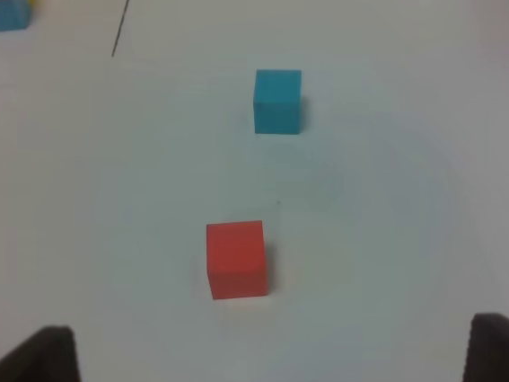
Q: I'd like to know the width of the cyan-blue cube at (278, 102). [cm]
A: 4.1 cm
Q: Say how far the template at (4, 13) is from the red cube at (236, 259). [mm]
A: 419 mm
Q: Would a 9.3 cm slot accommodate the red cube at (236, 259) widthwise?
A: Yes
